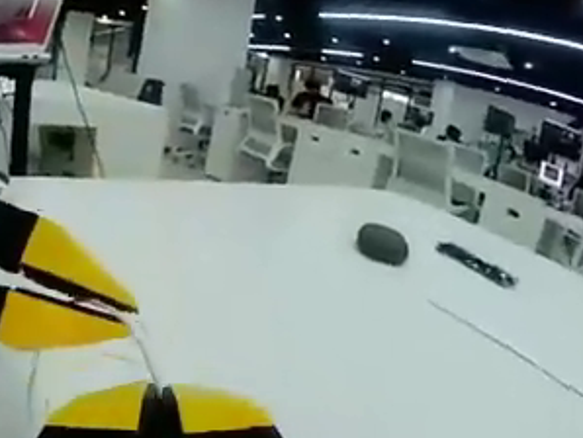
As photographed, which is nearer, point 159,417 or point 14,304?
point 159,417

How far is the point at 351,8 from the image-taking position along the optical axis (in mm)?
4884

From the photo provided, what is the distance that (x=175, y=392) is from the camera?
104 millimetres

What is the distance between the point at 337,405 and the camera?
0.25m

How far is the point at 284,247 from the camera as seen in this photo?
0.51 metres

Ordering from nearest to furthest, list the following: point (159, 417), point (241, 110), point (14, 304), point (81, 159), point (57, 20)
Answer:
point (159, 417) < point (14, 304) < point (57, 20) < point (81, 159) < point (241, 110)

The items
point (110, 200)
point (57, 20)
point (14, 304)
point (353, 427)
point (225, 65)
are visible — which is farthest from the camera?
point (225, 65)

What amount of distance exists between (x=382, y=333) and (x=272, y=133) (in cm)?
301.0

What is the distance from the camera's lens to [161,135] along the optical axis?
2.05 meters

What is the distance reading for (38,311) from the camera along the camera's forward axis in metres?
0.13

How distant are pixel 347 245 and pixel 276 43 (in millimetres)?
5270

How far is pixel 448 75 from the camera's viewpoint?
17.147ft

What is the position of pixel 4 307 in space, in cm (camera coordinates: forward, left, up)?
(12.5, 10.5, -3.5)

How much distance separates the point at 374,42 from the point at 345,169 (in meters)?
3.44

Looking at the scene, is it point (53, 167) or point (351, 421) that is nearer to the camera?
point (351, 421)

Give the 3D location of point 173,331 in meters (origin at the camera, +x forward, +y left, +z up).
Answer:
(0.271, 0.079, -0.079)

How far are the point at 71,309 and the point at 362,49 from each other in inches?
230.72

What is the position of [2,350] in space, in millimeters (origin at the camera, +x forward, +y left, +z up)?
(186, 159, -80)

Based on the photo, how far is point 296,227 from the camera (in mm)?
597

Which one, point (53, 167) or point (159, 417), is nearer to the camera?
point (159, 417)

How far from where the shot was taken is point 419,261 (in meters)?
0.59

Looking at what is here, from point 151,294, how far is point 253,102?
10.853 feet

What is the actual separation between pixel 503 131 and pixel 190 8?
381.3 cm
